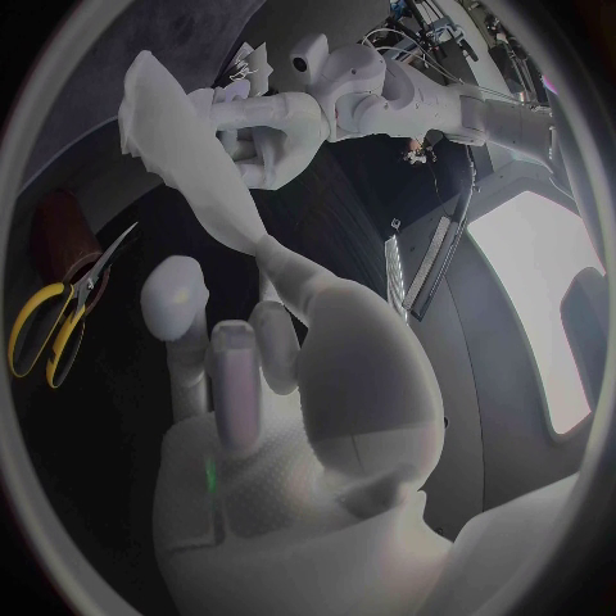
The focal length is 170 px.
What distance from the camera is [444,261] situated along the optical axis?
0.523 meters

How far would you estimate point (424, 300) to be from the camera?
0.575 m

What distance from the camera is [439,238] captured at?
0.557m

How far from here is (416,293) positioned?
0.615 meters
